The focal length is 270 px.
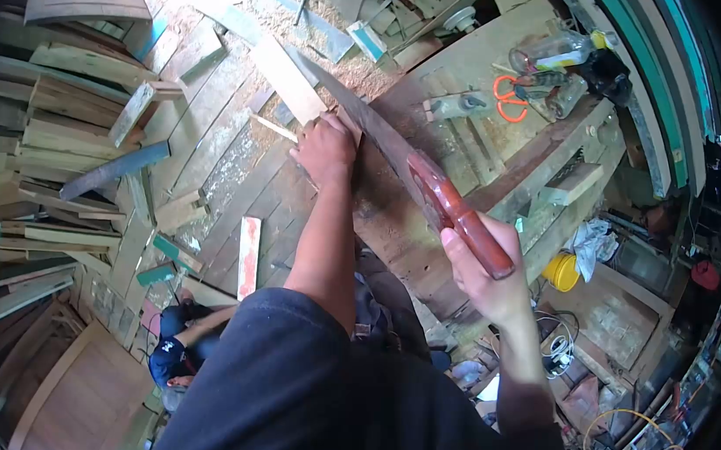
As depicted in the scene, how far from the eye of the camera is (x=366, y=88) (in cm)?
113.1

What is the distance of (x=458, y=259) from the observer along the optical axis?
0.21 metres

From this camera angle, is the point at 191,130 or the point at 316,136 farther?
the point at 191,130

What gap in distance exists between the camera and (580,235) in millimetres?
1424

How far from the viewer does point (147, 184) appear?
1.15 m

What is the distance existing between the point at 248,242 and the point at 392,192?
1050mm

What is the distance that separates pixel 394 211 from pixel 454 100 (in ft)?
0.79

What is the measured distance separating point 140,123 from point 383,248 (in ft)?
4.65

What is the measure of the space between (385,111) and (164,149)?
1.30m

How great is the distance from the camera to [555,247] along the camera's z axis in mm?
612

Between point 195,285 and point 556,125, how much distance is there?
1.80m

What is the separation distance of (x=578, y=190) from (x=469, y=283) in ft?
1.65

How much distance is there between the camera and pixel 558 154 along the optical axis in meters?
0.42

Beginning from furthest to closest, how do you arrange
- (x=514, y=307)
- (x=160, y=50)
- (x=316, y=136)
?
(x=160, y=50), (x=316, y=136), (x=514, y=307)

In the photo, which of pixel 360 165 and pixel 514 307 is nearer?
pixel 514 307

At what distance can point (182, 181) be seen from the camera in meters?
1.22

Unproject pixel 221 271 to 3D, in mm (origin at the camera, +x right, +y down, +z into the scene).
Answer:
(-791, 262, 1381)

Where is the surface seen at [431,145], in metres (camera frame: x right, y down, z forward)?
(0.137, -0.152, 0.490)

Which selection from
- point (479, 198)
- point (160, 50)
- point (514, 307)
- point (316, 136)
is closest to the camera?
point (514, 307)

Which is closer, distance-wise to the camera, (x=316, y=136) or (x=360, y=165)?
(x=316, y=136)

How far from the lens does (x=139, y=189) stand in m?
1.13

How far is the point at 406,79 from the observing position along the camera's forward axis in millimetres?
455

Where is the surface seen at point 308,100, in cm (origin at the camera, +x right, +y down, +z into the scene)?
(-23.4, -57.6, 113.1)
